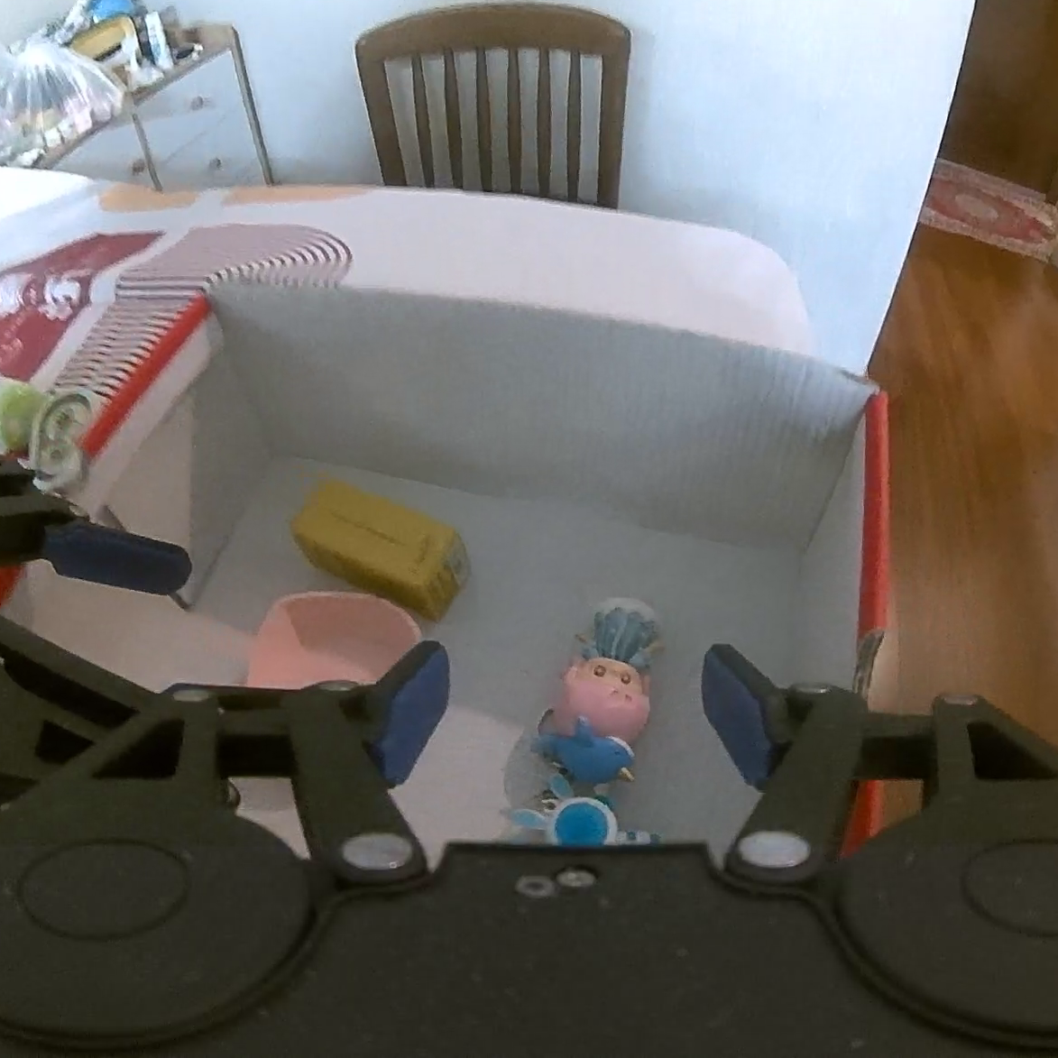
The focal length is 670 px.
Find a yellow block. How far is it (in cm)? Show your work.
Pixel: (384, 547)
Opposite edges: (362, 587), (400, 504)
Size in pixels = sqrt((400 - 362)^2 + (587 - 504)^2) = 91 px
Actual size ≈ 3.8 cm
Depth = focal length * actual size / size in pixels = 670 * 3.8 / 91 = 28.0 cm
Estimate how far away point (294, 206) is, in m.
0.495
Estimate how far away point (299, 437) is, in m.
0.311
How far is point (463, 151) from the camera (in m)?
1.074
